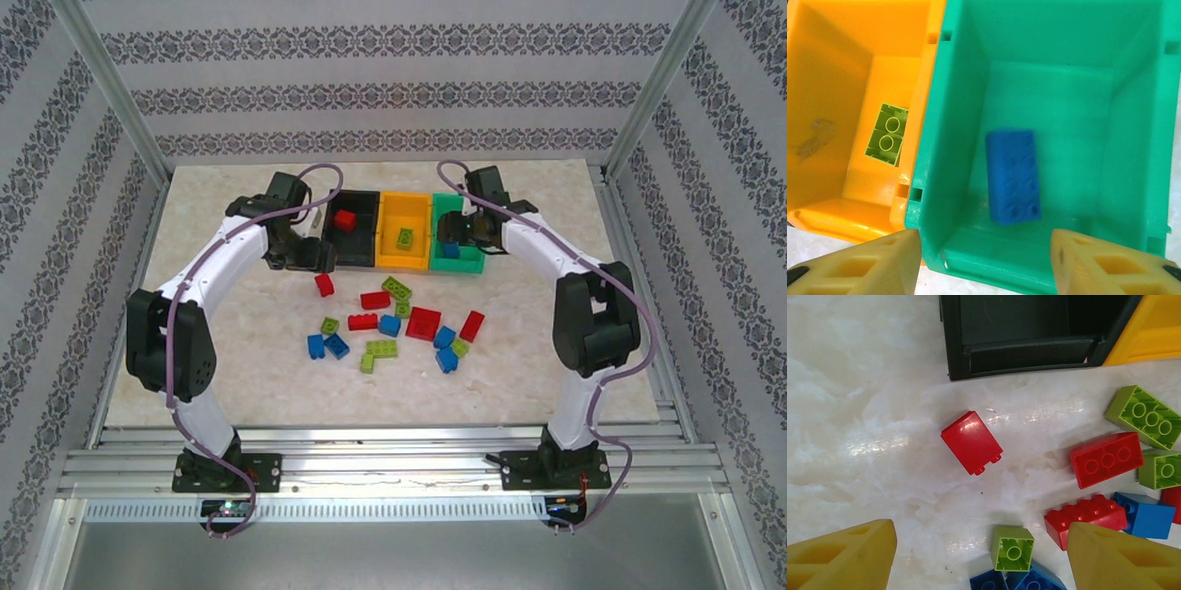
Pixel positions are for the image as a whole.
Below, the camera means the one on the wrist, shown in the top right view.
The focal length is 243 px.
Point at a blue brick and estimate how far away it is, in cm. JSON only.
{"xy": [1014, 175], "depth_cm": 16.6}
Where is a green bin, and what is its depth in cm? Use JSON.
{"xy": [1132, 123], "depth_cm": 13.2}
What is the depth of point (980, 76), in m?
0.187
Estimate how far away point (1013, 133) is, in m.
0.174
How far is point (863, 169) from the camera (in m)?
0.225
